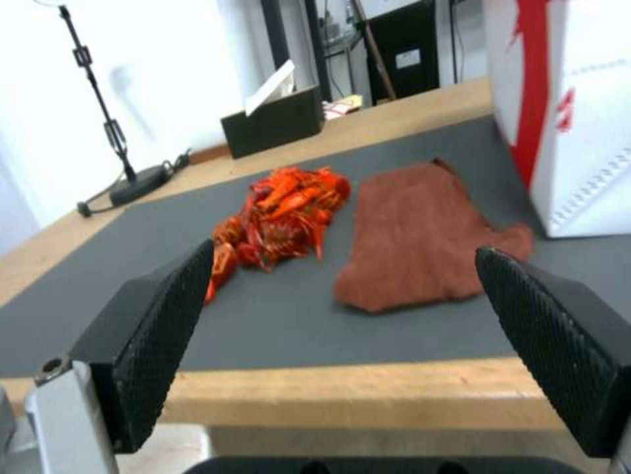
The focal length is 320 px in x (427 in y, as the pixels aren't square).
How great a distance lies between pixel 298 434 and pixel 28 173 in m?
1.398

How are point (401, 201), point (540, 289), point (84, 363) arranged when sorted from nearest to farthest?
point (84, 363) → point (540, 289) → point (401, 201)

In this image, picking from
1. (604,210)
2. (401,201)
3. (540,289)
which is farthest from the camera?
(401,201)

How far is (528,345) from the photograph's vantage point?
96 mm

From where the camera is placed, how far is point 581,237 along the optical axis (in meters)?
0.267

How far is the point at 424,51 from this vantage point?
8.548ft

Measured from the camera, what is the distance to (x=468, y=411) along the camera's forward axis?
0.200 metres

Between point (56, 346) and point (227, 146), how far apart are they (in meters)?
0.593

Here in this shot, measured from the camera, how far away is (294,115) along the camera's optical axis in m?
0.765

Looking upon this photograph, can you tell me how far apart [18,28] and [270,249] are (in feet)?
3.648

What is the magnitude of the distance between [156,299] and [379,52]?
2.873 m

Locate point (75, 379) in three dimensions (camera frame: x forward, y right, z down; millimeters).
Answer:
(61, -46, 20)

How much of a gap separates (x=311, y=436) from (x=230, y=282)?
0.553 feet

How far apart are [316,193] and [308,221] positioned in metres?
0.054

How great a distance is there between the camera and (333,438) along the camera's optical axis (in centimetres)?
23.6

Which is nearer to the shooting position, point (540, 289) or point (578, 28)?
point (540, 289)

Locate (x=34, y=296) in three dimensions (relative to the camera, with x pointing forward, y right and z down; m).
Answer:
(0.513, -0.448, 0.066)

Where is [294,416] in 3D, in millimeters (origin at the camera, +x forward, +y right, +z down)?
(230, -16, 94)

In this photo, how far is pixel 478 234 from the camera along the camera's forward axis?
28.2 centimetres

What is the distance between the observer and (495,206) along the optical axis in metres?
0.336

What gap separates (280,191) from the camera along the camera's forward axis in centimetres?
38.5

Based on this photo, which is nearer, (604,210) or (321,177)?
(604,210)

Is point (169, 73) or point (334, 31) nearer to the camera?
point (169, 73)
